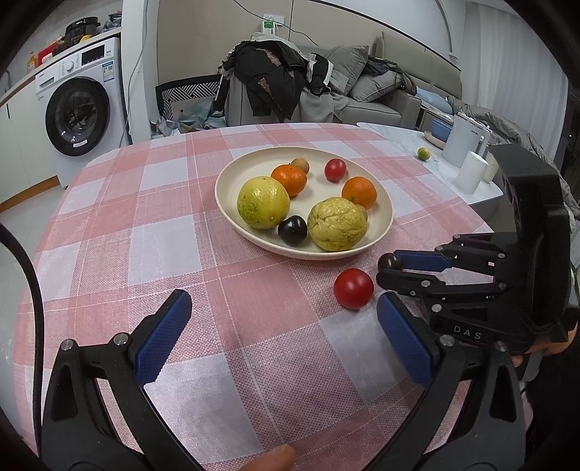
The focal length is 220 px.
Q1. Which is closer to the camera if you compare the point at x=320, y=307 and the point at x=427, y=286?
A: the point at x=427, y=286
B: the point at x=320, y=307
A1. A: the point at x=427, y=286

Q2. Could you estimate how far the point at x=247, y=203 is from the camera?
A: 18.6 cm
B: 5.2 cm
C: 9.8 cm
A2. A: 18.6 cm

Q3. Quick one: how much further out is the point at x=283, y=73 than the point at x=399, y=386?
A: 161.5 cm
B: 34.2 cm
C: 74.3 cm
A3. C: 74.3 cm

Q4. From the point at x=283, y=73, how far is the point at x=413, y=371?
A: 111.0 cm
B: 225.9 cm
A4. A: 111.0 cm

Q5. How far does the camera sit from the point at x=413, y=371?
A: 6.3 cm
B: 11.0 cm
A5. A: 6.3 cm

